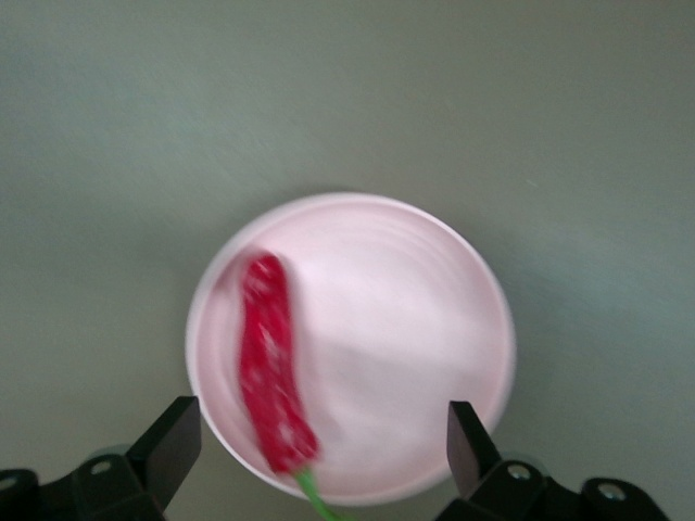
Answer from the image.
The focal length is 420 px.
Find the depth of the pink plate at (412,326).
about 28.1 cm
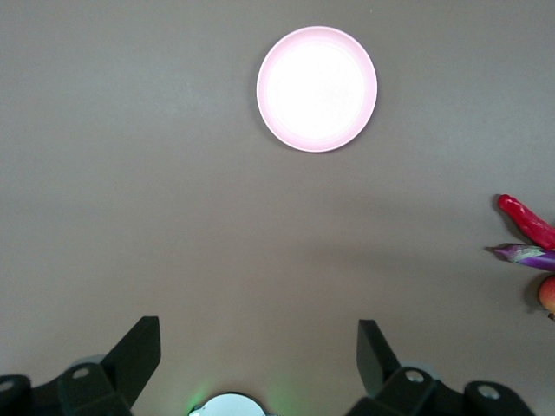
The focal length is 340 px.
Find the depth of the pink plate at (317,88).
about 57.2 cm
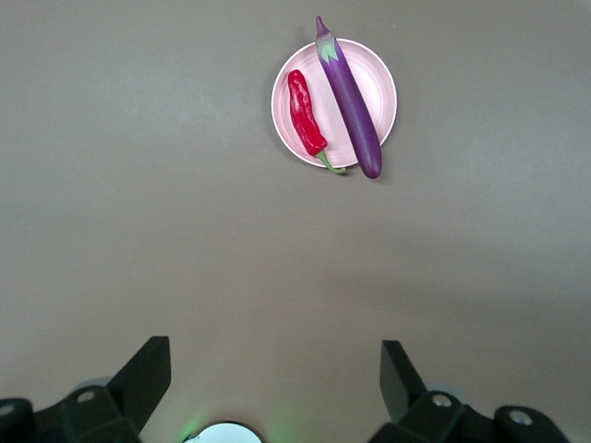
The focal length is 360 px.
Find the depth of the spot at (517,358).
about 65.1 cm
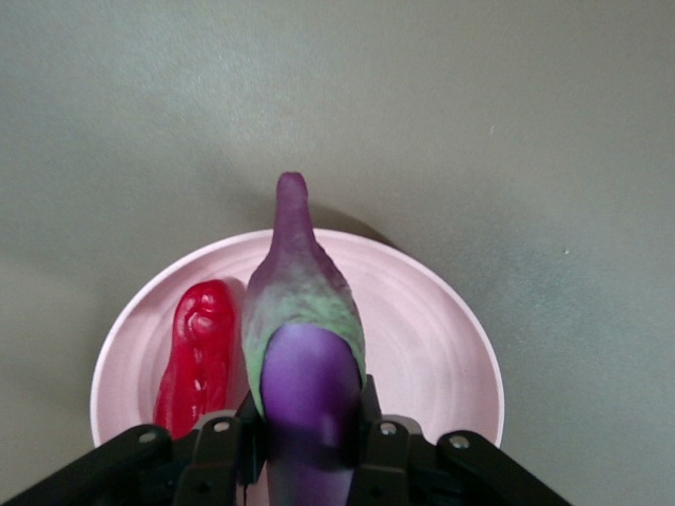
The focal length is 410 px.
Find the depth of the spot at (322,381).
about 11.7 cm
